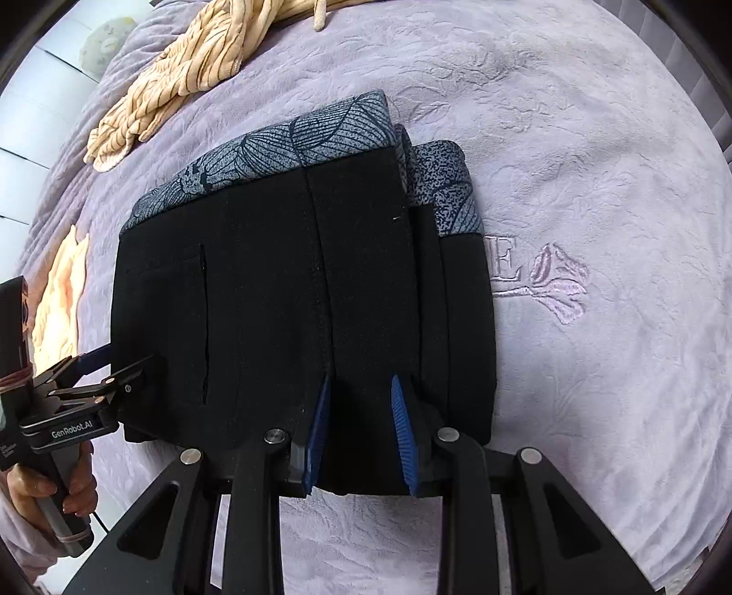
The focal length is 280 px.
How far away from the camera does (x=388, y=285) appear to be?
126mm

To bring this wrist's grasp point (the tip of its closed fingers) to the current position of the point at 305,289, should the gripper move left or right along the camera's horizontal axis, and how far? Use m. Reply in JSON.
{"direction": "left", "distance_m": 0.028}

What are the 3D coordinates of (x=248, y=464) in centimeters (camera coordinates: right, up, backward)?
(-3.1, -4.2, -6.5)

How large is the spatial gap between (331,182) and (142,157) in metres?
0.387

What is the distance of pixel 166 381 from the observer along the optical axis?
165 millimetres

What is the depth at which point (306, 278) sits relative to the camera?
135mm

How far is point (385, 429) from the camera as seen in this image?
0.121m

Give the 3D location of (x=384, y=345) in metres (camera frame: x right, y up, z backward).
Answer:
(0.011, -0.015, -0.125)

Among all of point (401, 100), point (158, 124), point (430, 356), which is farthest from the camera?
point (158, 124)

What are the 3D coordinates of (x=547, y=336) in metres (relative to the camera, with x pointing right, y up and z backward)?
(0.117, -0.015, -0.148)

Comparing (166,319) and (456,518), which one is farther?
(166,319)

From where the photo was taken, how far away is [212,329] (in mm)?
155

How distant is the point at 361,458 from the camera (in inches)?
4.86

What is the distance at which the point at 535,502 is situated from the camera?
1.93 inches

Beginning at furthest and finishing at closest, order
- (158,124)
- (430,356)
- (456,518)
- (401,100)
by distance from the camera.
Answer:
(158,124)
(401,100)
(430,356)
(456,518)

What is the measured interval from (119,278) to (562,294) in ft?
1.128

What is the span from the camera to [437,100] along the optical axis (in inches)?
6.55

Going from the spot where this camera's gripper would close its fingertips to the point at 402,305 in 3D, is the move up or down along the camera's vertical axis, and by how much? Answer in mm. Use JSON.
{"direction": "up", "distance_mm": 39}

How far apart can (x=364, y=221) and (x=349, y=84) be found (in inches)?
6.66

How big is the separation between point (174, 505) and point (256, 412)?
9.8 cm

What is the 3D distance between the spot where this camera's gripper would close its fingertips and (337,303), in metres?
0.042

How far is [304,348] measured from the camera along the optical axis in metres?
0.136

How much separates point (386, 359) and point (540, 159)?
0.175 m

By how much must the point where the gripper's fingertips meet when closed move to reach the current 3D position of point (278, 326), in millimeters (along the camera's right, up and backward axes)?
(-44, 29, -12)

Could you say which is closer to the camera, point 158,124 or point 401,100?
point 401,100

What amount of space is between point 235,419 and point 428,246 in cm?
14.3
